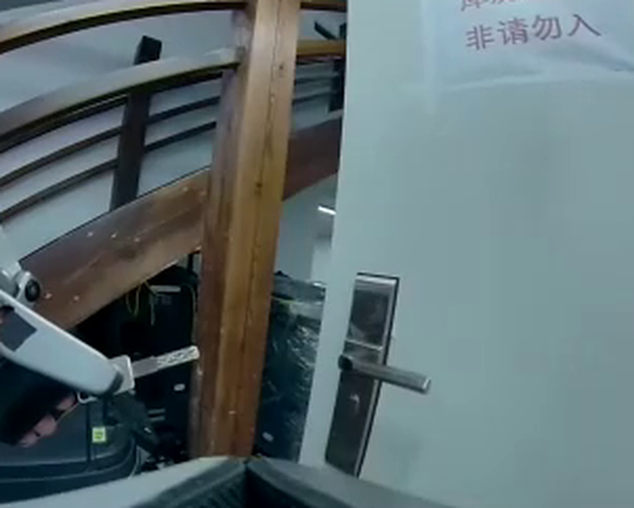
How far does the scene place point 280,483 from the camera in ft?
0.264

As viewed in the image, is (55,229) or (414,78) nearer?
(414,78)

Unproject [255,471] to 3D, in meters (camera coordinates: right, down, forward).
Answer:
(-0.018, 0.070, 0.086)

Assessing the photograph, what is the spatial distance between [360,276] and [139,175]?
189.6 cm

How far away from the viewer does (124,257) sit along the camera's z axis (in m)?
0.666

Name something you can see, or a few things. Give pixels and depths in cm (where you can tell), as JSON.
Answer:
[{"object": "lock plate", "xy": [364, 368], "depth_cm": 39.3}, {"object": "paper notice", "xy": [530, 11]}, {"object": "wooden post", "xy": [248, 185], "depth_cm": 77.1}, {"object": "key", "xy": [162, 364]}]

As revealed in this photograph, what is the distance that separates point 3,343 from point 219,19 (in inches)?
121.75

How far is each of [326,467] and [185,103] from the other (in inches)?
95.50

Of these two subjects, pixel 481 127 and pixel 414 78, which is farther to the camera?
pixel 414 78

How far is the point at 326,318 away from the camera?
523mm

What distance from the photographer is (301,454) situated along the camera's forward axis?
51.2 centimetres

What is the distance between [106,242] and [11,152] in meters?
1.530

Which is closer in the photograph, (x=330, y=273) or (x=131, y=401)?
(x=330, y=273)

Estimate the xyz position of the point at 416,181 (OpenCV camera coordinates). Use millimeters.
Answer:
(140, -102, 452)

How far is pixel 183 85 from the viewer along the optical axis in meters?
2.120

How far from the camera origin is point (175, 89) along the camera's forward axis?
6.792ft

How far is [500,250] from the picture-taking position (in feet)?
1.224

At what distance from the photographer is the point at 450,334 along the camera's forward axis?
1.304 ft
